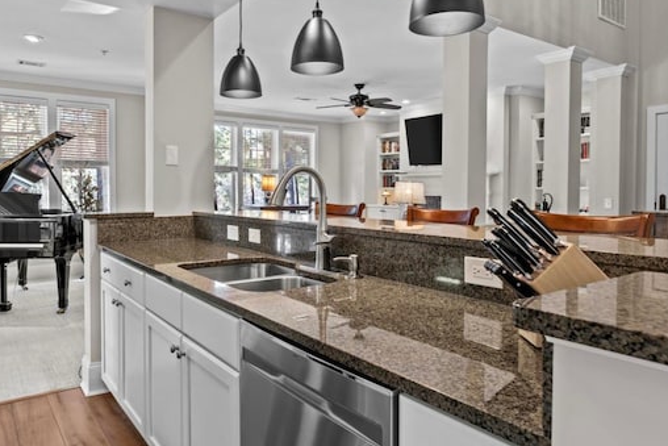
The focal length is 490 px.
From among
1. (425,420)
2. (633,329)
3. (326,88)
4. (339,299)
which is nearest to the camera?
(633,329)

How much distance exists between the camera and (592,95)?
21.4 feet

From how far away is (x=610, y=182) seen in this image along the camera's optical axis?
618 cm

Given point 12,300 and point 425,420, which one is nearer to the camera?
point 425,420

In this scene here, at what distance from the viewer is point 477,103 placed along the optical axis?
13.5ft

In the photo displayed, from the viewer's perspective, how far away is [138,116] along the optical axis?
24.2 ft

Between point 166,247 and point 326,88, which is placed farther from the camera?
point 326,88

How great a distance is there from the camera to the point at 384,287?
1.68m

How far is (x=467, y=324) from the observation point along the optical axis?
1.26 metres

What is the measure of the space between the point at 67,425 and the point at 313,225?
5.53 feet

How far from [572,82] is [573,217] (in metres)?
4.09

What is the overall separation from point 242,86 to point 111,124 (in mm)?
4966

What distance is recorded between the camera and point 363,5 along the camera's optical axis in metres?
4.00

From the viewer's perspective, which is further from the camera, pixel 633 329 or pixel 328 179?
pixel 328 179

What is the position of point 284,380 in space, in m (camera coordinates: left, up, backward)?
(0.12, -0.39, -1.21)

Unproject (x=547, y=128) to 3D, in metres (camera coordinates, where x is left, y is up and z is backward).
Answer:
(-2.36, 1.06, -5.52)

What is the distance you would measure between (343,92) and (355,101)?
1117mm

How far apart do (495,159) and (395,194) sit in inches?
63.5

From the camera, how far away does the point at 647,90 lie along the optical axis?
6.30 meters

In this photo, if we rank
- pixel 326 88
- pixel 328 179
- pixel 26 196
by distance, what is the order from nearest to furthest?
pixel 26 196, pixel 326 88, pixel 328 179

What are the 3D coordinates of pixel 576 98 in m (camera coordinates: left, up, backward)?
(-2.58, 1.34, -5.32)

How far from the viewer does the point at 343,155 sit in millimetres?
10542

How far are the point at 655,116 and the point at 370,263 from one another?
595cm
